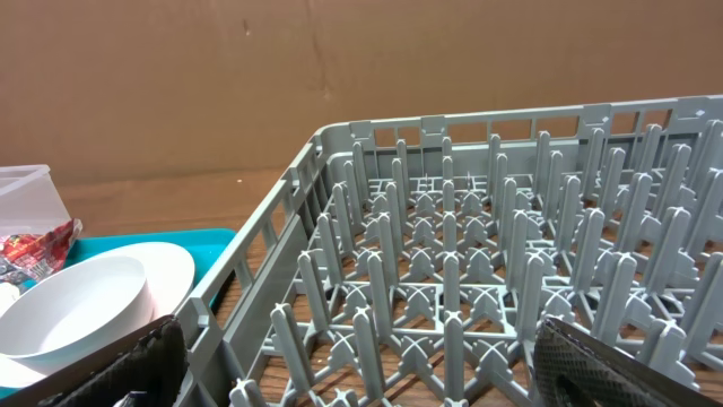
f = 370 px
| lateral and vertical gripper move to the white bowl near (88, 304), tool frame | 27.7cm left / 17.8cm down |
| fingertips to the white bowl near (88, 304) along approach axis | 22.1cm |
